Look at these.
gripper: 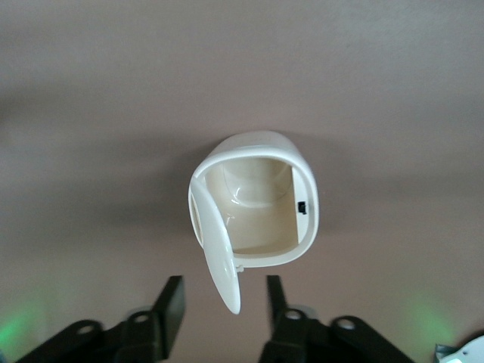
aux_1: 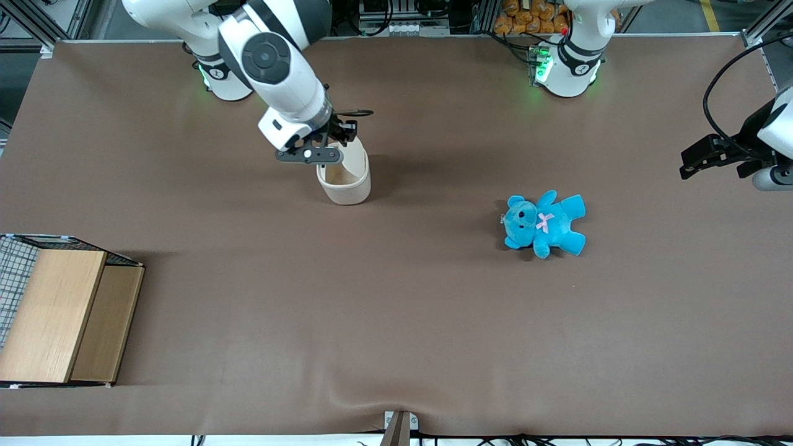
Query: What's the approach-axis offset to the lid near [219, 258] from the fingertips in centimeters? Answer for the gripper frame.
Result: about 11.9 cm
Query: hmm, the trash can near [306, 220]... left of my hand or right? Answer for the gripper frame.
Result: right
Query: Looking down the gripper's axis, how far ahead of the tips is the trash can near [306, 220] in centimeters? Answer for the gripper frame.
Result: about 14.3 cm
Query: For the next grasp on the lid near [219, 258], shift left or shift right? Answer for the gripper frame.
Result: left
